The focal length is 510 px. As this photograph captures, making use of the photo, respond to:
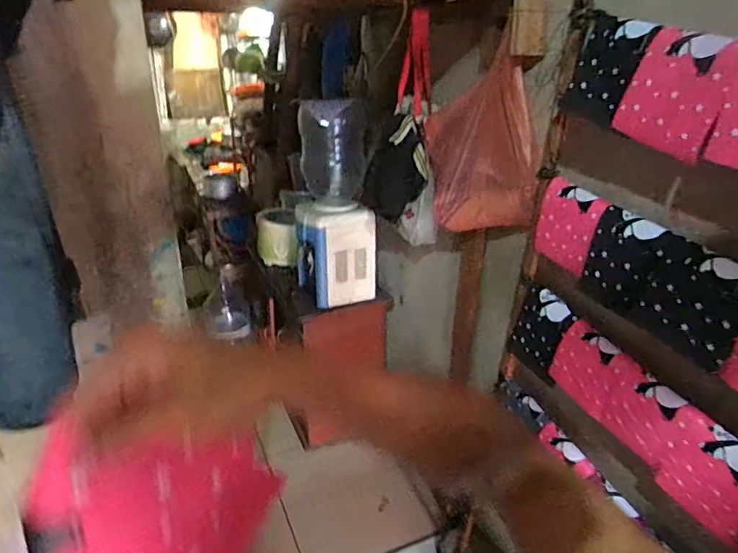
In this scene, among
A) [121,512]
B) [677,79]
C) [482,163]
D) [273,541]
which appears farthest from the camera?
[273,541]

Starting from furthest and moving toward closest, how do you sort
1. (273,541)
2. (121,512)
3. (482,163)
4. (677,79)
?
(273,541) → (482,163) → (677,79) → (121,512)

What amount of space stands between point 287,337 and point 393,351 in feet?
1.50

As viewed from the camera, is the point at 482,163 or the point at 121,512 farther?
the point at 482,163

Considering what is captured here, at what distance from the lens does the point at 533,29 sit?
3.683 feet

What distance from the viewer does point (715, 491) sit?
0.82 meters

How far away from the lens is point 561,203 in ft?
3.43

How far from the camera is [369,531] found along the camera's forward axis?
1756mm

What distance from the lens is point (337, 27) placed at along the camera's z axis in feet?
6.54

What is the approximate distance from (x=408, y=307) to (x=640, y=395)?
1175 mm

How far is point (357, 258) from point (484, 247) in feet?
2.21

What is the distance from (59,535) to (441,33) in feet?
4.69

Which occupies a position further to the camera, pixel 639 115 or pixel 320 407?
pixel 320 407

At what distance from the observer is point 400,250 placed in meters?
1.95

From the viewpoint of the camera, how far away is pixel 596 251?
962 mm

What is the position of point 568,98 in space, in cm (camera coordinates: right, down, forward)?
(39.6, -35.2, 101.5)

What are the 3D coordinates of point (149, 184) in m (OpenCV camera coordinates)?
(-0.382, -0.159, 0.892)

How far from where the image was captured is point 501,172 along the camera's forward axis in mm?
1267

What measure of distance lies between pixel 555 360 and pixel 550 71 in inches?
24.76

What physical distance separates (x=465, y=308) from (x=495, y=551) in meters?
0.75

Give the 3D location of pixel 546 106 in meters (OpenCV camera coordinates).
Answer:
(0.398, -0.382, 1.150)

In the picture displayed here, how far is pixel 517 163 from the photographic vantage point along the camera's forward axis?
123.7 cm

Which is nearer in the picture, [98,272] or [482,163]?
[98,272]
